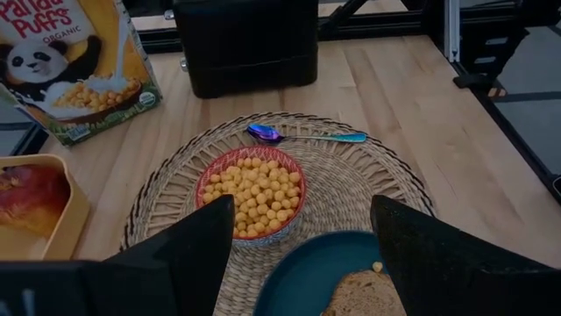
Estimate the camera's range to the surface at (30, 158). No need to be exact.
about 0.33m
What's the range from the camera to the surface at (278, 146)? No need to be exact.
about 0.42m
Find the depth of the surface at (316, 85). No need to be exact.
about 0.52m
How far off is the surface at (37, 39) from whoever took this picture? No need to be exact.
about 0.34m
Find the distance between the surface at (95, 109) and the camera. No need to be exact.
about 0.43m
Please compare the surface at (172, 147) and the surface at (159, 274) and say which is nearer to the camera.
the surface at (159, 274)
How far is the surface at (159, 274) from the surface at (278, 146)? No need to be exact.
about 0.37m
